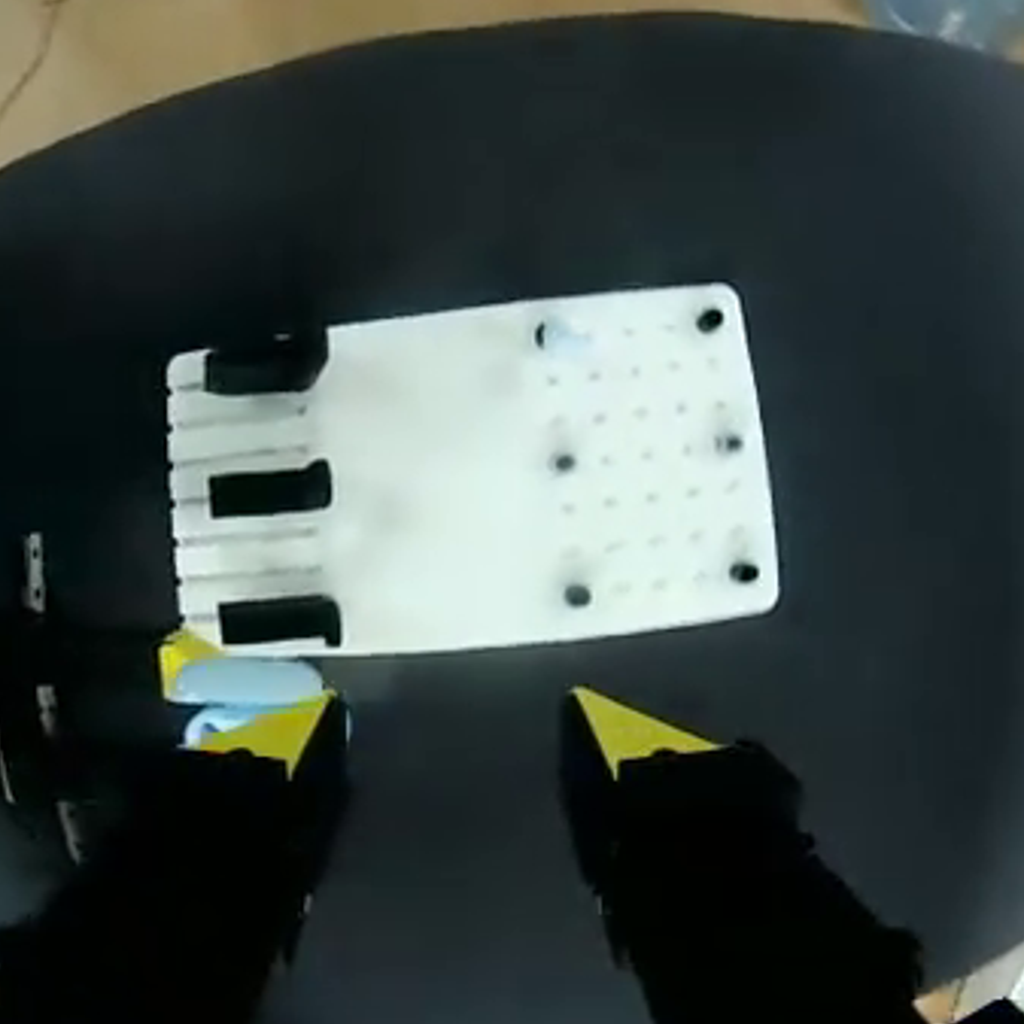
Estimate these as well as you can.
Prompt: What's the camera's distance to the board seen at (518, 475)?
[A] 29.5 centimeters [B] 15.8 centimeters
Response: [A] 29.5 centimeters

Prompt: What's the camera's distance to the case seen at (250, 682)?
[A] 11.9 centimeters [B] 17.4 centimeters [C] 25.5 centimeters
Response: [B] 17.4 centimeters

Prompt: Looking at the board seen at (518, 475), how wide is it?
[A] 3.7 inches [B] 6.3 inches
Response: [B] 6.3 inches

